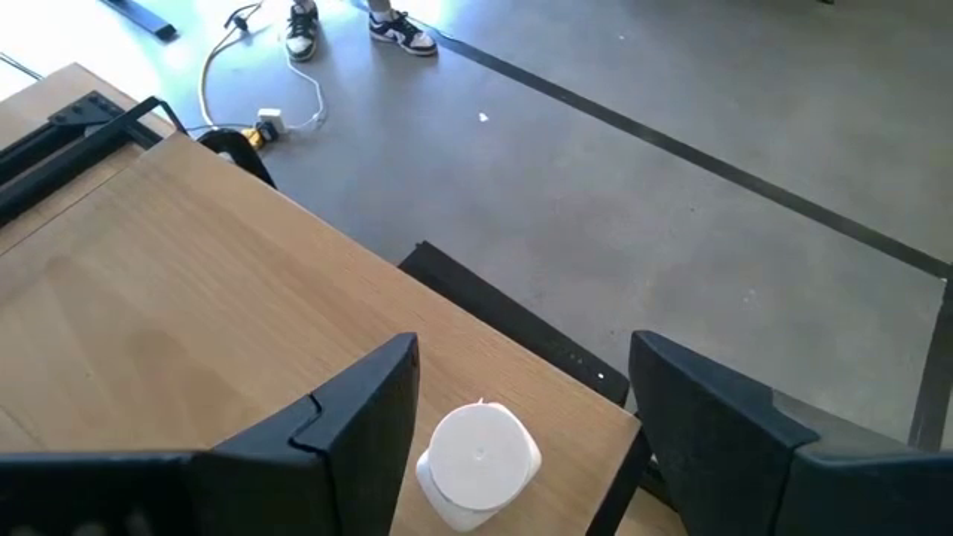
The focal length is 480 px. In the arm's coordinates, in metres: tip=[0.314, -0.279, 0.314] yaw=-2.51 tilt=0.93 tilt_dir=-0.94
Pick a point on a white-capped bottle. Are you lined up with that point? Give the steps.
White-capped bottle: pixel (477, 456)
Spot straight below the gripper: (514, 443)
Offset right in the picture ≈ -0.014 m
Offset up in the picture ≈ -0.004 m
Picture right, in the arm's axes = (cos(yaw), sin(yaw)) = (cos(-2.51), sin(-2.51)) = (-0.807, -0.590)
Picture up, in the arm's axes = (-sin(yaw), cos(yaw)) = (0.590, -0.807)
Move = offset right * picture right + offset up * picture up = -0.014 * (-0.807, -0.590) + (-0.004) * (0.590, -0.807) = (0.009, 0.011) m
Target = tip + move = (0.314, -0.279) + (0.009, 0.011) = (0.323, -0.268) m
Length of the move = sqrt(0.009^2 + 0.011^2) = 0.014 m
Lined up (within 0.02 m)? 0.014 < 0.02, so yes
